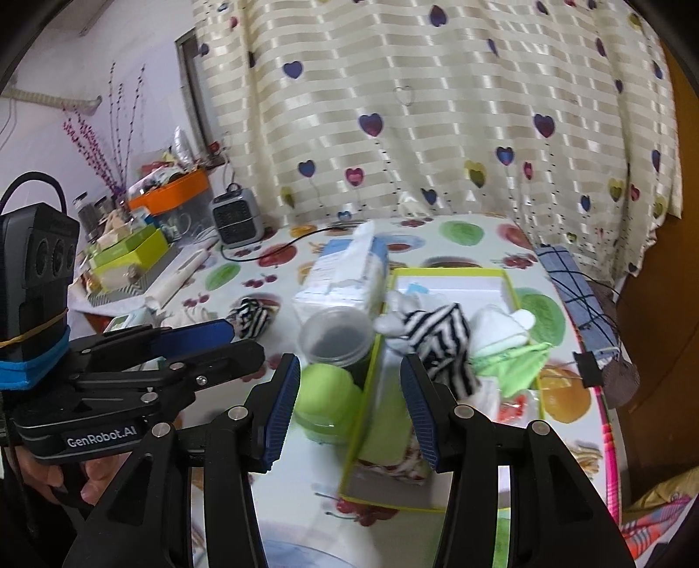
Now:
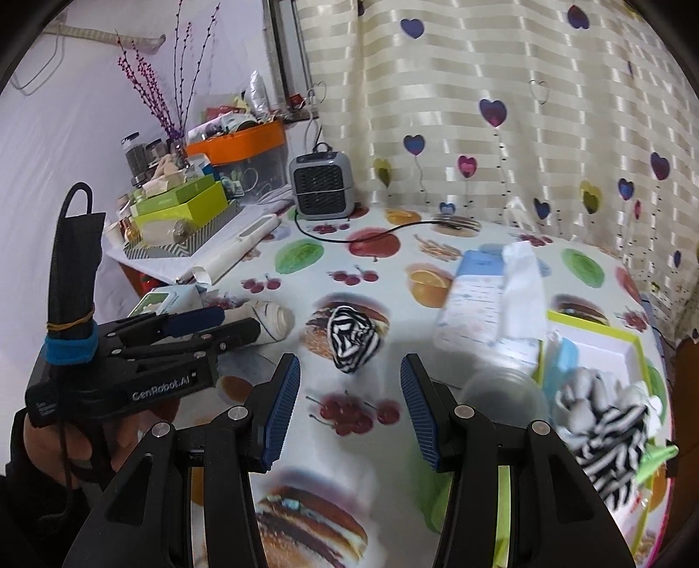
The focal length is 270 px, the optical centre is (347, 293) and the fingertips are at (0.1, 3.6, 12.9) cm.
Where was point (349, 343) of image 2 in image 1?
[247, 320]
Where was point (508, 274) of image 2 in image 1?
[349, 247]
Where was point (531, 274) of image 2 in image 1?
[365, 241]
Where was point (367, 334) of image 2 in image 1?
[257, 311]
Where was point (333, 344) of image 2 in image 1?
[239, 325]
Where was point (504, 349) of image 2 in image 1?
[336, 294]
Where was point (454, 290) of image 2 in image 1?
[312, 269]
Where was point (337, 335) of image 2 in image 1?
[241, 317]
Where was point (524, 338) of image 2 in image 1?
[344, 281]
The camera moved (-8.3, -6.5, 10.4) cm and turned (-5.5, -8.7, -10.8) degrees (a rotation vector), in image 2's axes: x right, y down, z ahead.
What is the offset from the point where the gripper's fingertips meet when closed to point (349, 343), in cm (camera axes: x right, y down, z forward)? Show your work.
Same point in image 1: (247, 320)
Lens distortion: small
Without the rotation = (247, 320) rotated by (5.5, 8.7, 10.8) degrees = (291, 279)
Disparity in y = 279 - 343 = -64 px
Pixels from centre = 279 - 293 = -14 px
Depth = (focal length · move down - pixels from centre · move ahead) / disparity = (270 · (-6.5) - (-14) · 10.4) / (-64) = (-1755 - (-145.6)) / (-64) = -1609.4 / (-64) = 25.1 cm
Right of the camera = (x - centre x) · depth / focal length = (349 - 347) · 25.1 / 270 = 0.2 cm
Down from the camera = (y - centre y) · depth / focal length = (343 - 293) · 25.1 / 270 = 4.6 cm
Offset = (right, down, depth) - fingertips = (0.2, 4.6, 25.1) - (0.1, 3.6, 12.9) = (0.1, 1.0, 12.2) cm
Is that point where the fingertips would close? no
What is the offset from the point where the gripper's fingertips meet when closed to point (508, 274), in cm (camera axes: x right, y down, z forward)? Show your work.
Same point in image 1: (349, 247)
Lens distortion: too large to triangulate
Depth by eye ≈ 21.7 cm
Right of the camera ≈ 14.9 cm
Down from the camera ≈ -1.8 cm
Offset = (right, down, depth) - fingertips = (14.9, -1.8, 21.7) - (0.1, 3.6, 12.9) = (14.8, -5.4, 8.8) cm
Is that point where the fingertips would close? no
